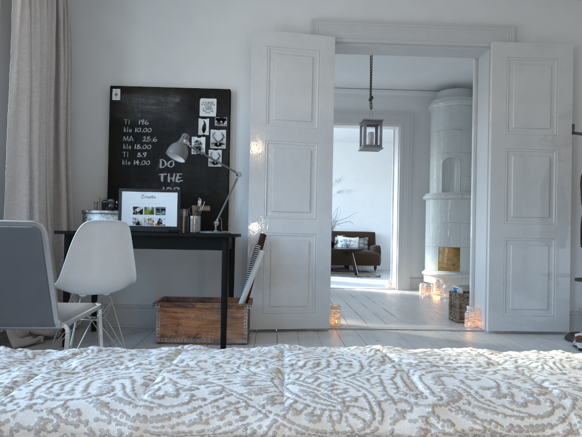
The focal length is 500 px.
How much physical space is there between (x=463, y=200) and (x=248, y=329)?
4107 millimetres

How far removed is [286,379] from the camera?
567 millimetres

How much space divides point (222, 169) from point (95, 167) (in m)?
1.02

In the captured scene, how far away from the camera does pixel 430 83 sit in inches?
267

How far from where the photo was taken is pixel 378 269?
11053mm

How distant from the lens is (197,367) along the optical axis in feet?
2.00

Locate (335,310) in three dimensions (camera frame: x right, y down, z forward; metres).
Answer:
(0.37, 0.68, 4.16)

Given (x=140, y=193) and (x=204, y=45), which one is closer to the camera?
(x=140, y=193)

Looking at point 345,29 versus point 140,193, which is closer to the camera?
point 140,193

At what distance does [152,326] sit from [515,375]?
12.2 ft

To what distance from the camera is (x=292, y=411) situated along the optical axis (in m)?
0.50

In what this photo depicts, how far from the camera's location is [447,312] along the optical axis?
201 inches

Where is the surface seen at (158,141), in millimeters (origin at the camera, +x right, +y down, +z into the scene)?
(-1051, -683, 3992)

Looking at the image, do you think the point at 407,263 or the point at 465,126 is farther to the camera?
the point at 407,263

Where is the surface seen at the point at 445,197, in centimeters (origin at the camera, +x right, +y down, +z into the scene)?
(201, -40, 657)

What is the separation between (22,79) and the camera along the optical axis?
3.22m

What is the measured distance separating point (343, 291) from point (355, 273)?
2.61m

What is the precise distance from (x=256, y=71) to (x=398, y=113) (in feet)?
12.1

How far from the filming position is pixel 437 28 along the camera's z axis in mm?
4095

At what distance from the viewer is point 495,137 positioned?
13.3ft

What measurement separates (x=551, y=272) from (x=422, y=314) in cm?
130

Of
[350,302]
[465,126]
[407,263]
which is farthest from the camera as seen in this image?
[407,263]

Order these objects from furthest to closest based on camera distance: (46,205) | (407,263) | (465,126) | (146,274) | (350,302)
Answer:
1. (407,263)
2. (465,126)
3. (350,302)
4. (146,274)
5. (46,205)
